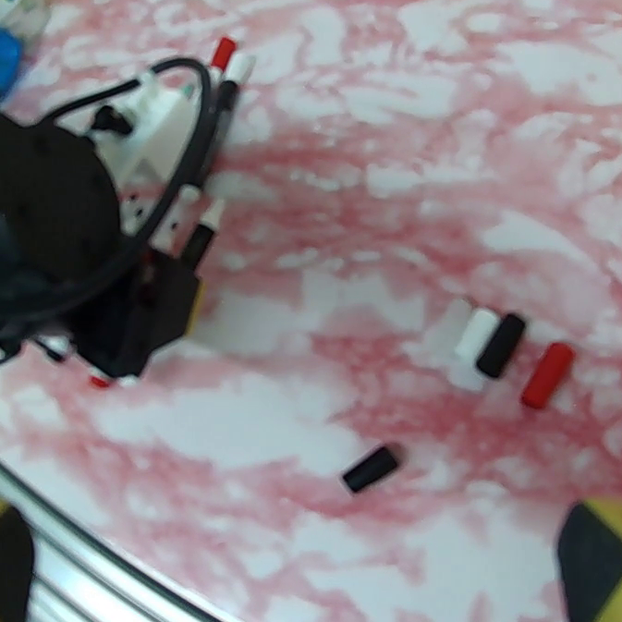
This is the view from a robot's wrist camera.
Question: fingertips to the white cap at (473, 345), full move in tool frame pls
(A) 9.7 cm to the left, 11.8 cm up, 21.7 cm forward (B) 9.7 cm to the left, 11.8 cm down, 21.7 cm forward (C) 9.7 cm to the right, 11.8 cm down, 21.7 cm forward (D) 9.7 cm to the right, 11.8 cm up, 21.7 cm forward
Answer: (C) 9.7 cm to the right, 11.8 cm down, 21.7 cm forward

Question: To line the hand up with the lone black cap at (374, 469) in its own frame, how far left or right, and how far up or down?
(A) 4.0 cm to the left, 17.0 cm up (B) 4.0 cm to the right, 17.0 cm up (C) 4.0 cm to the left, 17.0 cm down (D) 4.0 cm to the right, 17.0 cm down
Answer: (D) 4.0 cm to the right, 17.0 cm down

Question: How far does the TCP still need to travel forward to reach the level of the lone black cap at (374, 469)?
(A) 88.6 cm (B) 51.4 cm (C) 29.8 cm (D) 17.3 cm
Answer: (D) 17.3 cm

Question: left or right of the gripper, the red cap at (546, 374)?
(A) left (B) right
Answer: (B) right

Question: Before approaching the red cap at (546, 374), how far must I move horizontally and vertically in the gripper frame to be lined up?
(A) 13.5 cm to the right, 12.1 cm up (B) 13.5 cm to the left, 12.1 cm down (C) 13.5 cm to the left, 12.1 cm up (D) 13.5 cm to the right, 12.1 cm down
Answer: (D) 13.5 cm to the right, 12.1 cm down

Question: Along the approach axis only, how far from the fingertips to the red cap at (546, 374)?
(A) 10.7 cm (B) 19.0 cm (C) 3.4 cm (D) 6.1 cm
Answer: (B) 19.0 cm

